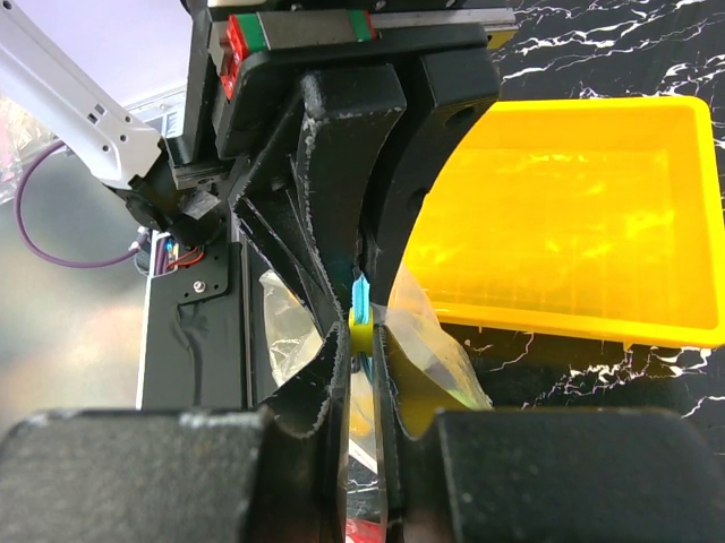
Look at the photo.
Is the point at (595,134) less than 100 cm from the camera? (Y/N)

Y

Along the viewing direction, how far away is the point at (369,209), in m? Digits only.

0.130

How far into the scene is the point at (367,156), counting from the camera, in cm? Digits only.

10.4

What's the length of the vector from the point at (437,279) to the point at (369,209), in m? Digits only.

0.343

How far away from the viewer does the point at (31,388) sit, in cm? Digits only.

54.0

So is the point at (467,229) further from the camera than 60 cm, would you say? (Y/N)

N

